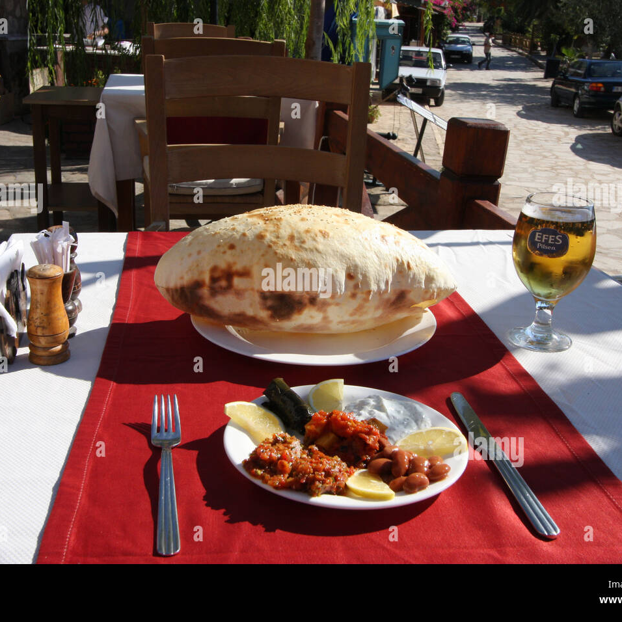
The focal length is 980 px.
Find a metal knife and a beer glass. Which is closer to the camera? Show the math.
Metal knife: at (507, 470), depth ≈ 80.6 cm
Beer glass: at (551, 261), depth ≈ 101.7 cm
Compare the depths: 80.6 < 101.7
Answer: metal knife
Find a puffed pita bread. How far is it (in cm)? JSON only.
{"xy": [287, 281], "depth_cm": 97.1}
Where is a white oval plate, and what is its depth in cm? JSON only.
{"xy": [345, 501], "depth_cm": 73.5}
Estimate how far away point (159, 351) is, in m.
1.014
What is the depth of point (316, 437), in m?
0.802
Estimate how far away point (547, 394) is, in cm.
95.5
